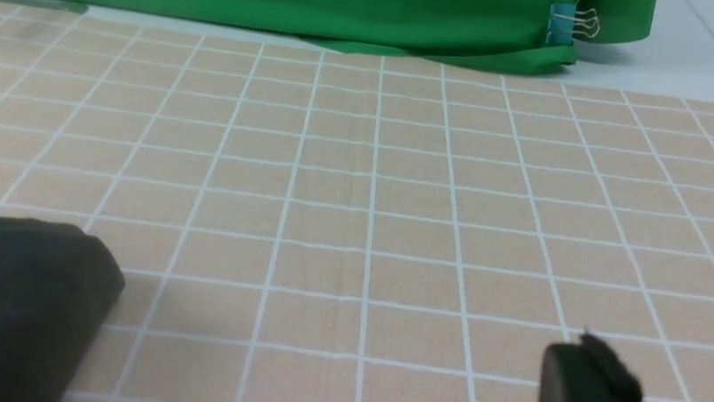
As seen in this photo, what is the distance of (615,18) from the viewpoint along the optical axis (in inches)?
21.10

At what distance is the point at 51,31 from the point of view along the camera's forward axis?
1.638 feet

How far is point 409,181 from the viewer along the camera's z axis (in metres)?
0.41

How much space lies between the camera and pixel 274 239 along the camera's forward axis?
36.0cm

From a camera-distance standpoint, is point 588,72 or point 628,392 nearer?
point 628,392

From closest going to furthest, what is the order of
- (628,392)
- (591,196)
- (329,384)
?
(628,392) < (329,384) < (591,196)

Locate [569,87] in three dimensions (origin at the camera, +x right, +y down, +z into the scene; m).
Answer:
(0.137, -0.073, 0.516)

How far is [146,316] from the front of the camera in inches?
12.22

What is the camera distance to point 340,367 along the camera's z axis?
0.30 m

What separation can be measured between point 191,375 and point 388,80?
26.3 centimetres

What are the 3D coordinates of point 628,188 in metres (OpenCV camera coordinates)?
(0.143, -0.007, 0.424)

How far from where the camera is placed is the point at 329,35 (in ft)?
1.76

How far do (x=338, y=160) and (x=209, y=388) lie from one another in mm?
166

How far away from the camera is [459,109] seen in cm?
47.8

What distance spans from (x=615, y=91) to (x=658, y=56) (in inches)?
3.19

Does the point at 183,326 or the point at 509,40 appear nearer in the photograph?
the point at 183,326

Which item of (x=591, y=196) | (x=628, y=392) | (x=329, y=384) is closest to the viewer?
(x=628, y=392)

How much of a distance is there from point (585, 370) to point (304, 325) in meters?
0.22

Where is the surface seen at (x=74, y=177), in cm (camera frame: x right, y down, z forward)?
(-13.5, -1.1, 37.9)

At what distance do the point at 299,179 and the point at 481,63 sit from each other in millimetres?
190

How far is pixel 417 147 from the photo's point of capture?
0.44m

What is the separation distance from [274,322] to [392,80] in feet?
0.74

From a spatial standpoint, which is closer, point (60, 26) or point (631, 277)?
point (631, 277)
